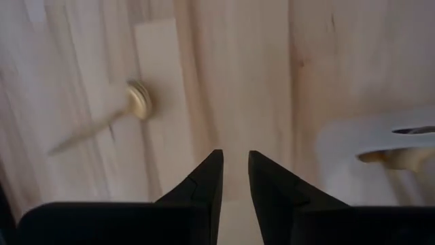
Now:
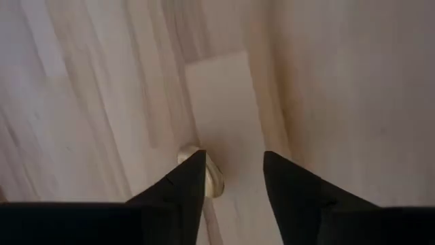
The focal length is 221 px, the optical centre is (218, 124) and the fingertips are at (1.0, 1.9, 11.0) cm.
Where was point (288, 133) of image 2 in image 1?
[198, 77]
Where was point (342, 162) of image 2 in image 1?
[230, 102]
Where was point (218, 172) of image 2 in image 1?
[150, 103]
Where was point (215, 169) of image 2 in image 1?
[149, 99]
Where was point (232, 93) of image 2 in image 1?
[165, 46]
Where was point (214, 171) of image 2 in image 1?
[148, 100]
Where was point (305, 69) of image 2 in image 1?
[209, 35]
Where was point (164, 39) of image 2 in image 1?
[121, 3]
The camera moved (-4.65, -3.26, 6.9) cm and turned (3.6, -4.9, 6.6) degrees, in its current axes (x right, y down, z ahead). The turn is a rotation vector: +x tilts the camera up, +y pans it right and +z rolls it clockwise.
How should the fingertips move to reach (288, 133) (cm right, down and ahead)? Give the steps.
Same point in image 1: (198, 77)
Lens distortion: small
Corrected for the turn = (198, 77) rotated by (-3.6, 4.9, -6.6) degrees = (213, 93)
Disparity in x = 213 - 288 = -75 px
Pixels from centre = 213 - 218 = -5 px
Depth = (focal length × move right - pixels from centre × move ahead) / disparity = (221 × (-4.65) - (-5) × 6.9) / (-75) = (-1027.65 - (-34.5)) / (-75) = -993.15 / (-75) = 13.2 cm
Right of the camera = (x - centre x) × depth / focal length = (288 - 218) × 13.2 / 221 = 4.2 cm
Down from the camera = (y - centre y) × depth / focal length = (133 - 124) × 13.2 / 221 = 0.5 cm
From the fingertips = (right, down, depth) - fingertips = (4.2, 0.5, 13.2) - (1.0, 1.9, 11.0) = (3.2, -1.4, 2.2) cm
If I closed now, would that point be between the fingertips? no
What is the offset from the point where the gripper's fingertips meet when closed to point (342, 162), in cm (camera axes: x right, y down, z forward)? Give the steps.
Same point in image 1: (230, 102)
Lens distortion: small
Corrected for the turn = (230, 102) rotated by (-3.6, 4.9, -6.6) degrees = (247, 113)
Disparity in x = 247 - 342 = -95 px
Pixels from centre = 247 - 218 = 29 px
Depth = (focal length × move right - pixels from centre × move ahead) / disparity = (221 × (-4.65) - 29 × 6.9) / (-95) = (-1027.65 - 200.1) / (-95) = -1227.75 / (-95) = 12.9 cm
Right of the camera = (x - centre x) × depth / focal length = (342 - 218) × 12.9 / 221 = 7.2 cm
Down from the camera = (y - centre y) × depth / focal length = (162 - 124) × 12.9 / 221 = 2.2 cm
From the fingertips = (right, down, depth) - fingertips = (7.2, 2.2, 12.9) - (1.0, 1.9, 11.0) = (6.2, 0.3, 1.9) cm
If I closed now, would that point be between the fingertips? no
